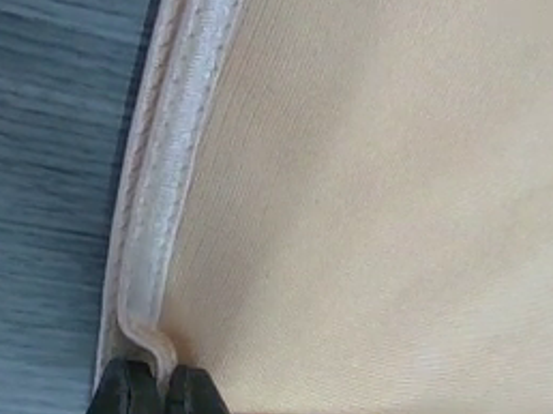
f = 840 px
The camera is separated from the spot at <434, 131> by 0.144 meters.
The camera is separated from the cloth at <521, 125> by 0.149 meters.
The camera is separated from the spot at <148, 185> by 0.129 meters.
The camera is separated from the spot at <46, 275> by 0.134 meters.
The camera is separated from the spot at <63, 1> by 0.112 meters.
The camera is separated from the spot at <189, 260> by 0.142 meters.
